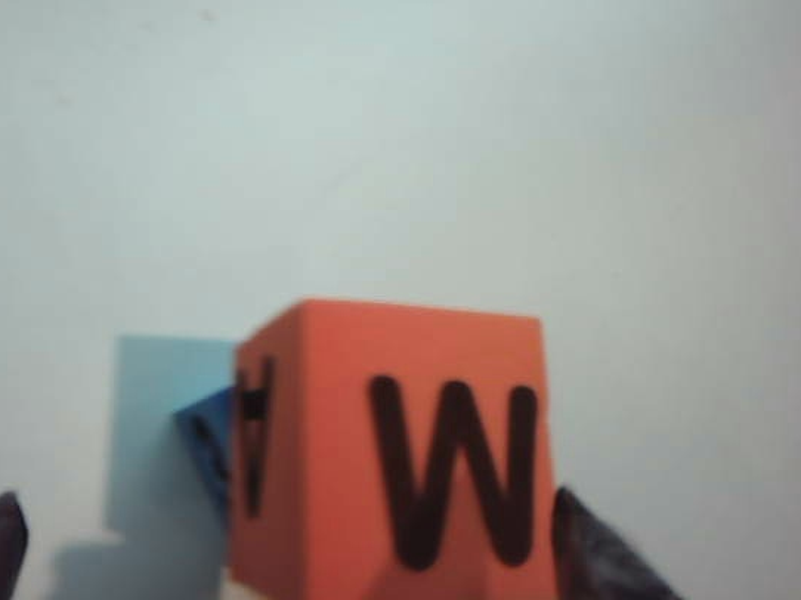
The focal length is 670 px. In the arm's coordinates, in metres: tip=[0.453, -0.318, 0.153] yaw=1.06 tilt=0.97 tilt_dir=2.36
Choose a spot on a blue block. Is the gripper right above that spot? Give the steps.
Blue block: at (209, 444)
Going straight down, the gripper lands at: (167, 524)
Error right in the picture ≈ 0.004 m
Error up in the picture ≈ 0.019 m
Picture right, in the arm's axes = (cos(yaw), sin(yaw)) = (cos(1.06), sin(1.06)) = (0.489, 0.872)
Picture up, in the arm's axes = (-sin(yaw), cos(yaw)) = (-0.872, 0.489)
Move = error right × picture right + error up × picture up = 0.004 × (0.489, 0.872) + 0.019 × (-0.872, 0.489) = (-0.015, 0.013) m
Goal = tip + move = (0.453, -0.318) + (-0.015, 0.013) = (0.438, -0.305) m
Length of the move = √((-0.015)² + 0.013²) = 0.01985 m
Lined up (within 0.02 m)? 0.01985 < 0.02, so yes
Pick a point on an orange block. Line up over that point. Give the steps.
Orange block: at (396, 469)
Going straight down, the gripper lands at: (167, 524)
Error right in the picture ≈ 0.021 m
Error up in the picture ≈ 0.007 m
Picture right, in the arm's axes = (cos(yaw), sin(yaw)) = (cos(1.06), sin(1.06)) = (0.489, 0.872)
Picture up, in the arm's axes = (-sin(yaw), cos(yaw)) = (-0.872, 0.489)
Move = error right × picture right + error up × picture up = 0.021 × (0.489, 0.872) + 0.007 × (-0.872, 0.489) = (0.004, 0.022) m
Goal = tip + move = (0.453, -0.318) + (0.004, 0.022) = (0.457, -0.296) m
Length of the move = √(0.004² + 0.022²) = 0.022 m
Already lined up (within 0.02 m)? 0.022 ≥ 0.02, so no
